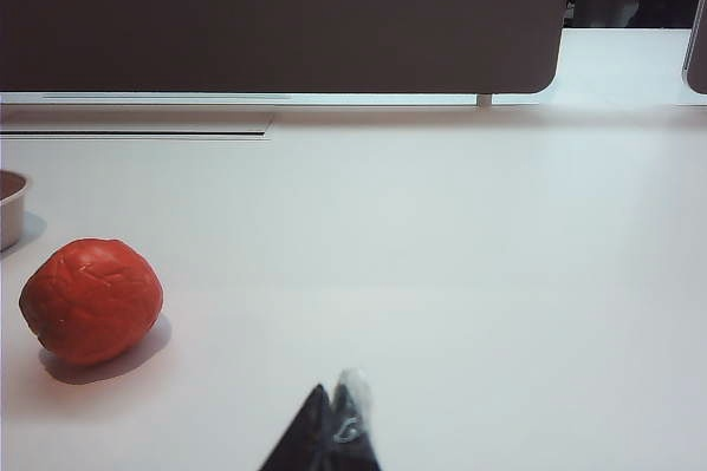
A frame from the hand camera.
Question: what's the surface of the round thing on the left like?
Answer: it's wrinkled and creased.

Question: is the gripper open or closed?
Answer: it looks closed

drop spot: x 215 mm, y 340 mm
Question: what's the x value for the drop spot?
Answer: the x value for the drop spot is 215 mm.

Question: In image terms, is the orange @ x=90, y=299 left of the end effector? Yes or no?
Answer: yes

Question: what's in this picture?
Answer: a wrinkled red round object sits on a white table near the edge of a bowl-like container, with a dark panel at the back and dark gripper tips at the bottom.

